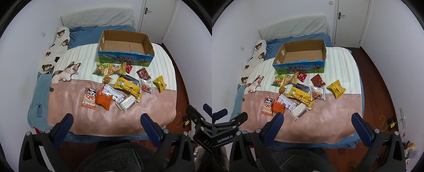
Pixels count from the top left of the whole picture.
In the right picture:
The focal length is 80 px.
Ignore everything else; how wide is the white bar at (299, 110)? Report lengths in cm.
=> 5.2 cm.
